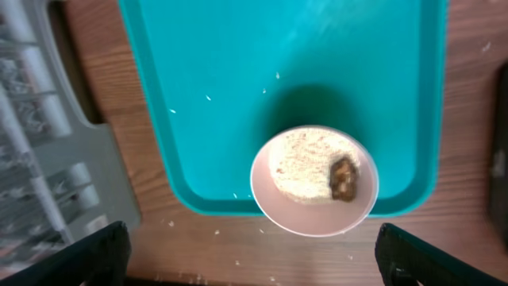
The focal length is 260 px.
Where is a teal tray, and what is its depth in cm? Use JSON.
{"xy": [353, 51], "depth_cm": 24.9}
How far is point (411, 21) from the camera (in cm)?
22.8
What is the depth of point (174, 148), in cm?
33.9
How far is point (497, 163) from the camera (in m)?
0.24
